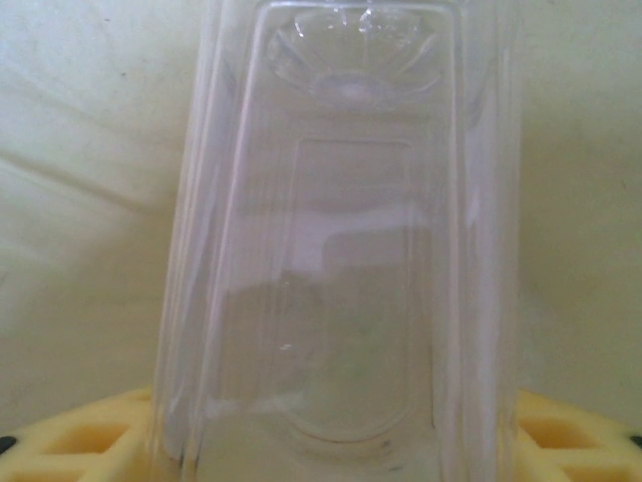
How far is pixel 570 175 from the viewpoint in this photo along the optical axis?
155 mm

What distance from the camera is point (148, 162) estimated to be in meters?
0.14

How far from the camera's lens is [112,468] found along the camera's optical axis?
56mm

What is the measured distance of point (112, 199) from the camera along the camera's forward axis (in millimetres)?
141

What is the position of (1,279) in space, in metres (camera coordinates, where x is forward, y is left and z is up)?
(0.126, 0.103, -0.011)

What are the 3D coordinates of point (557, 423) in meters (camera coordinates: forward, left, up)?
(0.070, -0.043, -0.032)

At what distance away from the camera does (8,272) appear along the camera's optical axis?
0.13 metres

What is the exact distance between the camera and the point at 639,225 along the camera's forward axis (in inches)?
5.82

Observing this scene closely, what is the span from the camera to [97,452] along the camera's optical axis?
71 mm

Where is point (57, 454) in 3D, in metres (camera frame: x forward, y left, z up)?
(0.061, 0.041, -0.032)

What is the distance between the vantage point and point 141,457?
0.06 metres

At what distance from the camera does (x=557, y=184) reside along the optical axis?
156 mm
